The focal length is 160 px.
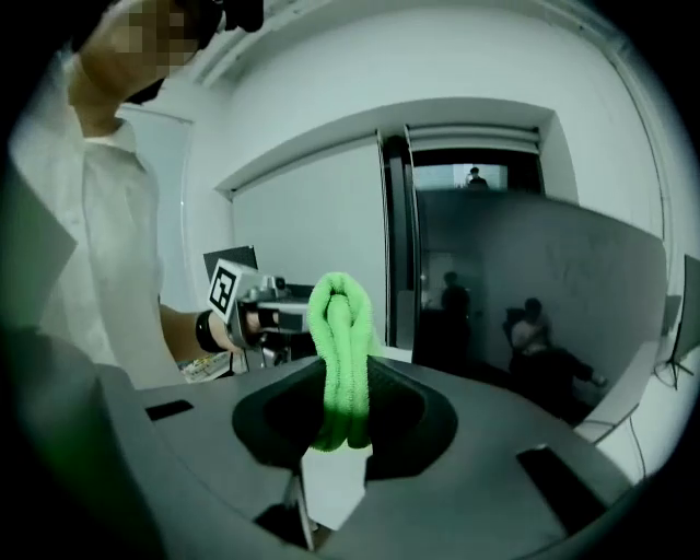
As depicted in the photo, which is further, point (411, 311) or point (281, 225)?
point (281, 225)

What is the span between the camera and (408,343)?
0.611 m

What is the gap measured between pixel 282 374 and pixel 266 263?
1.219 metres

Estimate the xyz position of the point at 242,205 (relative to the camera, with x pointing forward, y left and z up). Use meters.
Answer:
(1.135, 0.879, 0.578)

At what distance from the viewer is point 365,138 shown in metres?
0.709

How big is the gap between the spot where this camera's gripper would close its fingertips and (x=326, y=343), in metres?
0.022

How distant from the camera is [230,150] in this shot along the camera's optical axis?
2.974 ft

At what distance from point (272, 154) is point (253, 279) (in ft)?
3.335

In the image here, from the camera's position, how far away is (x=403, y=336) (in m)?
0.616

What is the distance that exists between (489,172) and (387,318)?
103.5cm

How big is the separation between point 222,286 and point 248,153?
45.85 inches

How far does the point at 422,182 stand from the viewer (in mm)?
807

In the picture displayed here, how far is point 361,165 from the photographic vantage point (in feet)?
2.466

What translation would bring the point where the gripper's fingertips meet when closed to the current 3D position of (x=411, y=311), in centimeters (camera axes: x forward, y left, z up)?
(46.5, -23.0, -7.5)

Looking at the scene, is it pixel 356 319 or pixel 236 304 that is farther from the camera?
pixel 236 304

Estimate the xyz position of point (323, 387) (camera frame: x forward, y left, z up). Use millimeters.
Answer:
(88, 17, -68)

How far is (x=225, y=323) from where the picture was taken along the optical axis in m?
0.163

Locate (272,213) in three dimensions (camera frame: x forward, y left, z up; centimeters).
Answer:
(102.2, 52.9, 42.6)

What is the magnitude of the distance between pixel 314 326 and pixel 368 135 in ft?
3.237

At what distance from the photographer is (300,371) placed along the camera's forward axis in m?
0.076

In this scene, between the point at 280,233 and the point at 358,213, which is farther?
the point at 280,233

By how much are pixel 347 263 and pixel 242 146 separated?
1.126 m

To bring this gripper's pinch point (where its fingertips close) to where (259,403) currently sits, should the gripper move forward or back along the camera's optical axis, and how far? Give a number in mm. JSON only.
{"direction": "back", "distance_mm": 57}

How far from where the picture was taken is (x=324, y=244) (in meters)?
0.919

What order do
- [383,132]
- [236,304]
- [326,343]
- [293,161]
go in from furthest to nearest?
1. [293,161]
2. [383,132]
3. [236,304]
4. [326,343]

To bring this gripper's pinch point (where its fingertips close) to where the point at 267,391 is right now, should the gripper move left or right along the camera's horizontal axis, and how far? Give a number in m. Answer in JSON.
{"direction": "left", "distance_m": 0.027}

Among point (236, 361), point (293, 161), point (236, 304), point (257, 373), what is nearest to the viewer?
point (257, 373)
